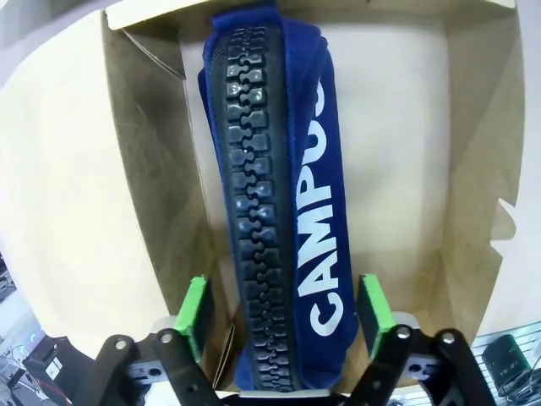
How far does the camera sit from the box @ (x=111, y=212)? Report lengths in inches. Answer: 5 inches
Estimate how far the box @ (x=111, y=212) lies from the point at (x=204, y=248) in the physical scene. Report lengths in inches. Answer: 3 inches
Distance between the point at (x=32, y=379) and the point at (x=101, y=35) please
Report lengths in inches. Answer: 77 inches
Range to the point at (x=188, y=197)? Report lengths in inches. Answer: 8 inches
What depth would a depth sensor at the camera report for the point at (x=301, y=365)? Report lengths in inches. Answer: 5 inches
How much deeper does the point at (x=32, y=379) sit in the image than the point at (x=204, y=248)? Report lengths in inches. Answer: 37 inches
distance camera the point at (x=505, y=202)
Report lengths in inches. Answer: 5 inches
